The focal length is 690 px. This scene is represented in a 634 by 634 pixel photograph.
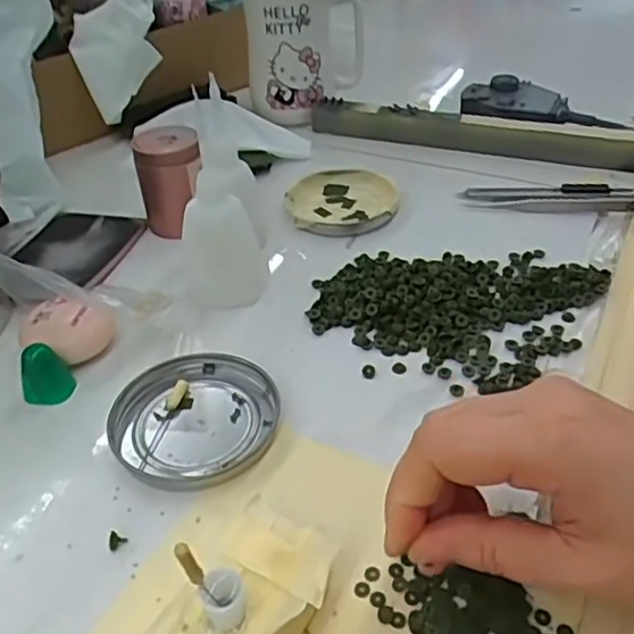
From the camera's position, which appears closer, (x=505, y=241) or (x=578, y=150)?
(x=505, y=241)

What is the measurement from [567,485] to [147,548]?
6.67 inches

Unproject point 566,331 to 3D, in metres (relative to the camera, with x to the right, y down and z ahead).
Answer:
(0.136, 0.008, 0.372)

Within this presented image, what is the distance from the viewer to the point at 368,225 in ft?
1.530

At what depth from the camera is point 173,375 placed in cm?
36.0

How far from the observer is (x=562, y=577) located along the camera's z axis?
0.224m

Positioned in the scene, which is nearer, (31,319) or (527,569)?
(527,569)

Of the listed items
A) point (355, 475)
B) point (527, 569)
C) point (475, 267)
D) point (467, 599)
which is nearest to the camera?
point (527, 569)

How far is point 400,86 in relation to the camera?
1.249m

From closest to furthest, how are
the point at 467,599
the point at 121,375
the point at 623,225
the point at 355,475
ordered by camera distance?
the point at 467,599 < the point at 355,475 < the point at 121,375 < the point at 623,225

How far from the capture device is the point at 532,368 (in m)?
0.355

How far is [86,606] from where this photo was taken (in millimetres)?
270

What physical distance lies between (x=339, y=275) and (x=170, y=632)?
24.4 centimetres

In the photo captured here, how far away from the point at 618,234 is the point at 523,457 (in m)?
0.287

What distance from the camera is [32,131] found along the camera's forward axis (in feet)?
1.596

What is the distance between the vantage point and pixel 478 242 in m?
0.448

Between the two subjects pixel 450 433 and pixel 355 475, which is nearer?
pixel 450 433

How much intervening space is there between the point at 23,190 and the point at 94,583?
31.3 cm

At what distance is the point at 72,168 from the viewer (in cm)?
59.9

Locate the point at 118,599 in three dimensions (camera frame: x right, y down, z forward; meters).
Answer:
(-0.076, 0.108, 0.272)

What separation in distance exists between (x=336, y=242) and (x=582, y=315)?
163 mm

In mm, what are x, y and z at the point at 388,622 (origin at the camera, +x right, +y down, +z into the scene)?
(26, 112, 258)

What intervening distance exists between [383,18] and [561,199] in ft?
2.464
